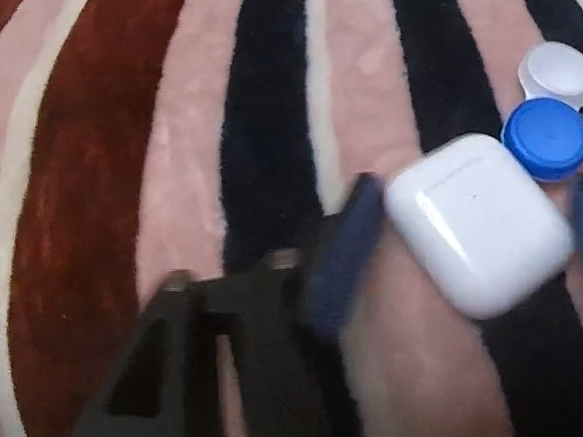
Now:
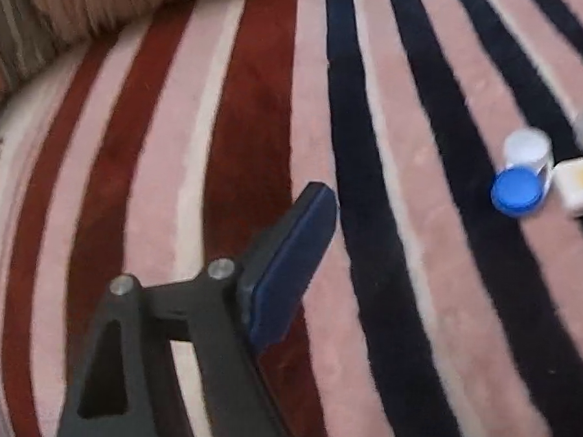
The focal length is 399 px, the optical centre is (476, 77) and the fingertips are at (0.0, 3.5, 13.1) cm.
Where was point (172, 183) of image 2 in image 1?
[22, 64]
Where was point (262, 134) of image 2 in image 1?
[147, 6]
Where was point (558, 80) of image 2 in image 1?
out of view
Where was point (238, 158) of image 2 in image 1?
[105, 35]
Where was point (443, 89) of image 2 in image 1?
out of view
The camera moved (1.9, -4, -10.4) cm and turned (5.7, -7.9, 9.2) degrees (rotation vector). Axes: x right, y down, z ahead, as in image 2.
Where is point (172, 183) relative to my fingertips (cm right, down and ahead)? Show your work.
Same point in image 1: (22, 64)
Lens distortion: too large to triangulate
Depth by eye: about 23.0 cm
Right of the camera: about -23.2 cm
Down from the camera: about 8.0 cm
Offset = (right, down, depth) - fingertips = (-23.2, 8.0, 23.0) - (0.0, 3.5, 13.1) = (-23.2, 4.5, 9.9) cm
Between the fingers? no
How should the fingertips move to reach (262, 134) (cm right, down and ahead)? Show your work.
Same point in image 1: (147, 6)
Lens distortion: too large to triangulate
Depth by eye: about 27.2 cm
Right of the camera: about -16.4 cm
Down from the camera: about 4.4 cm
Offset = (right, down, depth) - fingertips = (-16.4, 4.4, 27.2) - (0.0, 3.5, 13.1) = (-16.4, 0.9, 14.1) cm
Between the fingers? no
